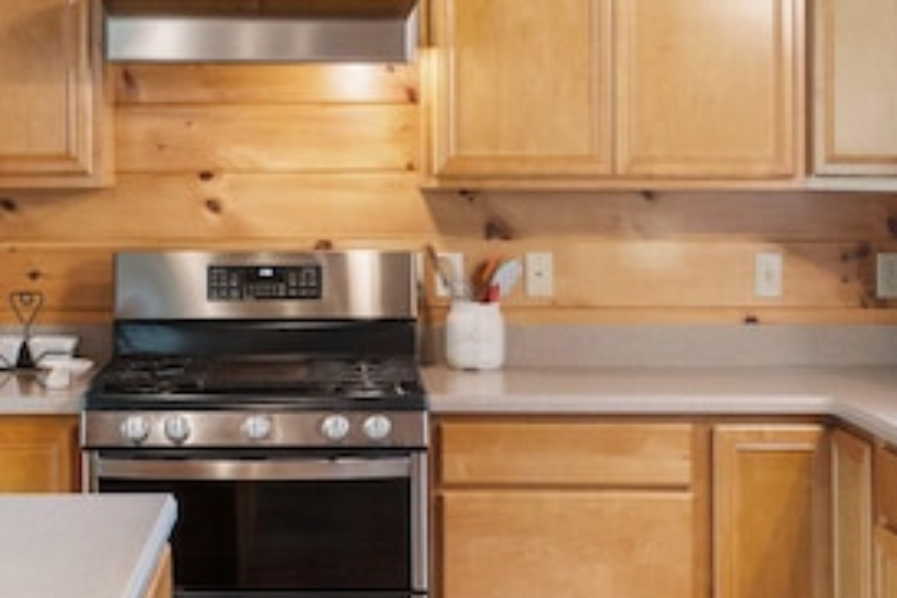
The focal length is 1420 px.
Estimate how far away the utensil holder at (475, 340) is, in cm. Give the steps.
Opposite edges: (474, 300), (474, 371)
True size: about 17.4 cm
Size in the image = 371 - 300 = 71 px
Depth = focal length * true size / size in the image = 1420 * 17.4 / 71 = 348.0 cm
